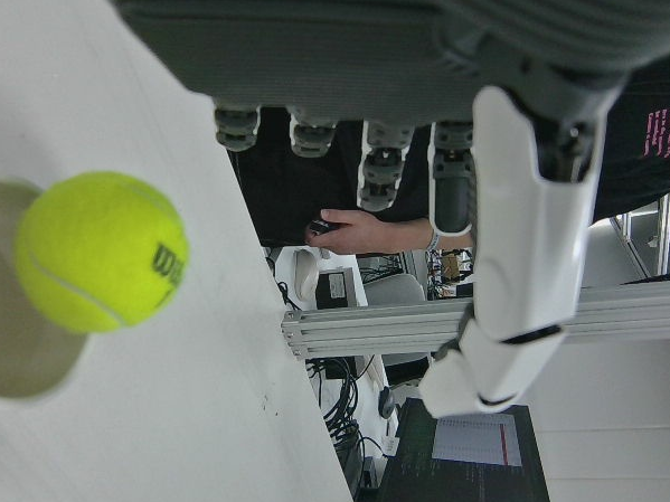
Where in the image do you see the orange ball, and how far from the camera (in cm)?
orange ball not visible
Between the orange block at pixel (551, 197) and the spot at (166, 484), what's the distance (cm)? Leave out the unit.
not in frame
Let me know the depth of the ball. In cm, please. Leave out the unit.
20.3
